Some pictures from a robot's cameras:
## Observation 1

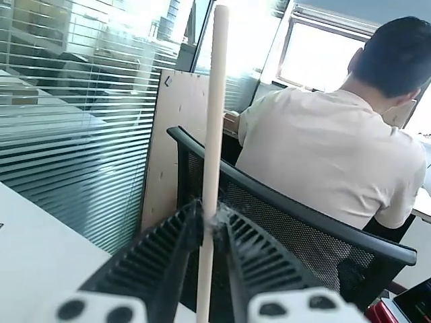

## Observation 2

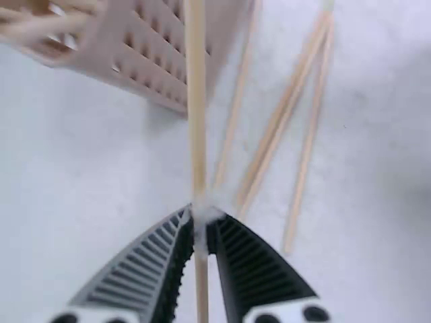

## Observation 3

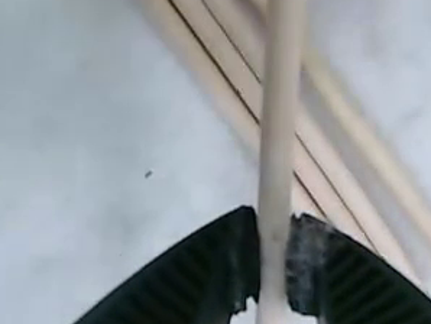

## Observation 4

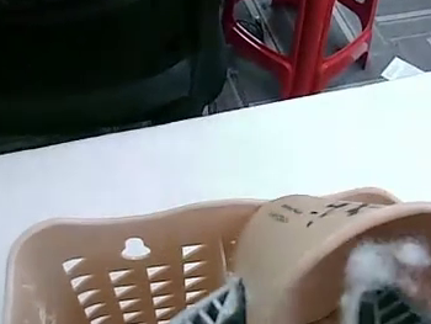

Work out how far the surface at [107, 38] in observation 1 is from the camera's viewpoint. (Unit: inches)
about 31.8 inches

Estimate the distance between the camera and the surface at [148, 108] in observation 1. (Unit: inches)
about 39.5 inches

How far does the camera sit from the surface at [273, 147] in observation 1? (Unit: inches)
about 27.7 inches

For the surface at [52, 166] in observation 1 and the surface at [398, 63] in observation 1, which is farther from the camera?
the surface at [52, 166] in observation 1

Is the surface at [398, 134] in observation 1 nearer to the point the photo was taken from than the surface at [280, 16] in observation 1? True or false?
true

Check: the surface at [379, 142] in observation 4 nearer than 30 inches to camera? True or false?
true

